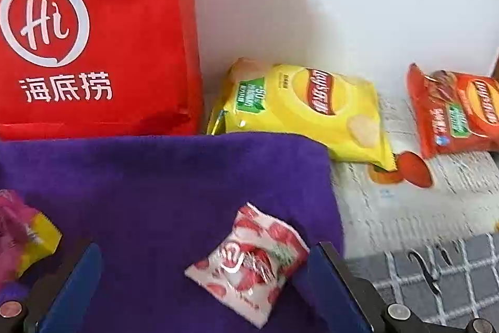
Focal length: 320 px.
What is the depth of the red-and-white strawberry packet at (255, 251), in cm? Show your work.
True size ≈ 7.3 cm
Edges: (221, 302), (278, 219)
Apparent size = √((278 - 221)² + (302 - 219)²) = 101 px
Depth = focal length × true size / apparent size = 320 × 7.3 / 101 = 23.1 cm
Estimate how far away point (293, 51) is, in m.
0.351
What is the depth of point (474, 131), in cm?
28.6
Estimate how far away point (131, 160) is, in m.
0.291
